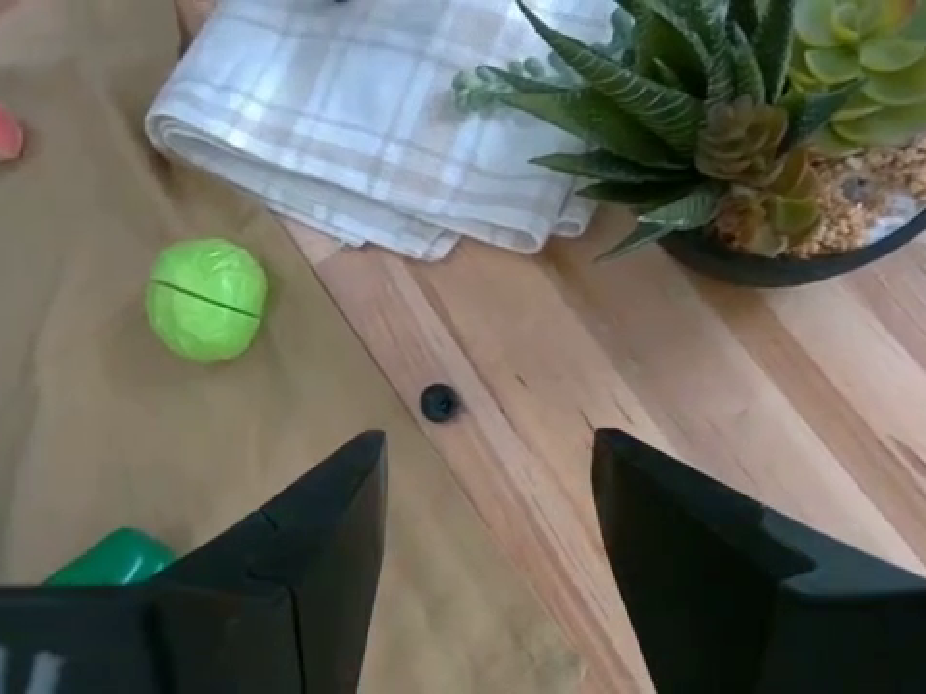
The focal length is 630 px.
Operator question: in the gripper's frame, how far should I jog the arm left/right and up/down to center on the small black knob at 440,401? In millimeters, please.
You'd move 9 millimeters to the left and 52 millimeters down.
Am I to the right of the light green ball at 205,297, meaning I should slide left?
yes
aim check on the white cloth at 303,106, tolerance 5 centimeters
no
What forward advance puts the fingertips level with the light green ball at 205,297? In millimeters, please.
145 millimeters in the pointing direction.
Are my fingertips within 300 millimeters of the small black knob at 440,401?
yes
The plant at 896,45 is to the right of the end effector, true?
yes
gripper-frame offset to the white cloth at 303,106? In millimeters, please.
The hand-frame displacement from the fingertips to the white cloth at 303,106 is 69 millimeters to the left, 58 millimeters up and 203 millimeters forward.
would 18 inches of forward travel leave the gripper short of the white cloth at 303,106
no
